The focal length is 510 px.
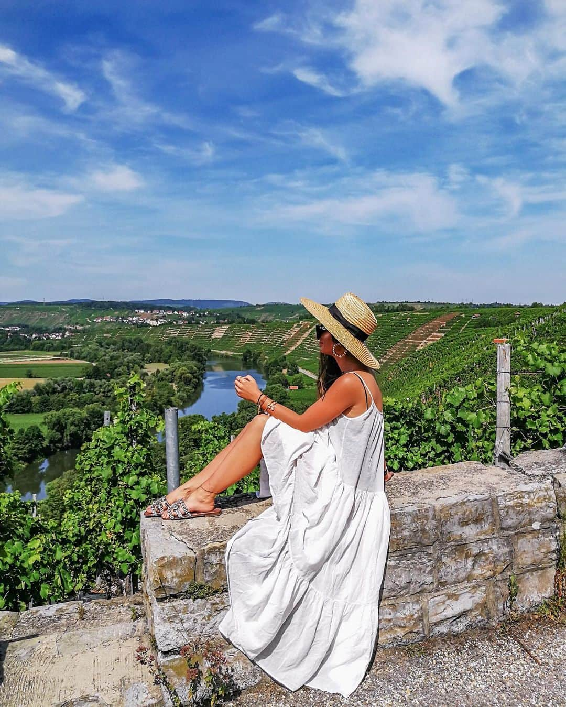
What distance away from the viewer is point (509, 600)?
246 cm

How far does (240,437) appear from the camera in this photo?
87.1 inches

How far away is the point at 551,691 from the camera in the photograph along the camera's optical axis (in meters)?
1.99

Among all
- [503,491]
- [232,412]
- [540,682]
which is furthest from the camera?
[232,412]

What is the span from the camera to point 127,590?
4523mm

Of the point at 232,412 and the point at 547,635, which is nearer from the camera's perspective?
the point at 547,635

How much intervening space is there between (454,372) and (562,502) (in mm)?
18274

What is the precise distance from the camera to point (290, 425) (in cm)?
218

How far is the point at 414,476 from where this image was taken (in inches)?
111

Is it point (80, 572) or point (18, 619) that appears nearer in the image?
point (18, 619)

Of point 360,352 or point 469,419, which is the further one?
point 469,419

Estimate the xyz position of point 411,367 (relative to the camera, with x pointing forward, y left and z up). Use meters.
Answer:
(37.84, -9.58, -1.01)

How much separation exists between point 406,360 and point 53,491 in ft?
93.0

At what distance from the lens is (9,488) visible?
30953 mm

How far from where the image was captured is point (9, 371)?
70750 mm

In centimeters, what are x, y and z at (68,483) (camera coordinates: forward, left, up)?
(2548, 1076, -652)

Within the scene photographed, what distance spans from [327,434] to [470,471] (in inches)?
42.7

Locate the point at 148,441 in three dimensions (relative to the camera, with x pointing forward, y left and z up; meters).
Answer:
(5.05, 1.34, -0.87)

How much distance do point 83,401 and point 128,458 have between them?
166 feet

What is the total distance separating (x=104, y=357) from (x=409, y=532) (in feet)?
271

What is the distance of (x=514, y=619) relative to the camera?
2.43m

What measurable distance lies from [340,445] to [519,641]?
1.22 m

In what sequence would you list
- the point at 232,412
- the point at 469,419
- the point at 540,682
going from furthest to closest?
the point at 232,412, the point at 469,419, the point at 540,682
